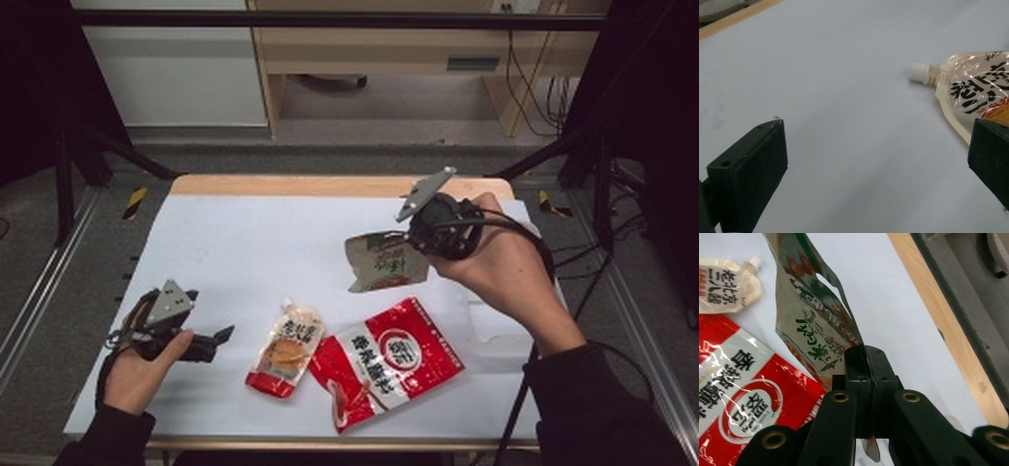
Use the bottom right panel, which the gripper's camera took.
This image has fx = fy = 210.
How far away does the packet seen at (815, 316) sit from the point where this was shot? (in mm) 119mm from the camera.
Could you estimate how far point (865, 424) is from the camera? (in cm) That's 8.2cm.
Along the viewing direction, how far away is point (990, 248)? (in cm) 157.0cm from the camera.
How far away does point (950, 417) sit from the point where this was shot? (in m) It's 0.399m away.
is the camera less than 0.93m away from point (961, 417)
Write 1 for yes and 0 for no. 1
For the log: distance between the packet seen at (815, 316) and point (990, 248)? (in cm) Around 190.9cm, point to point.
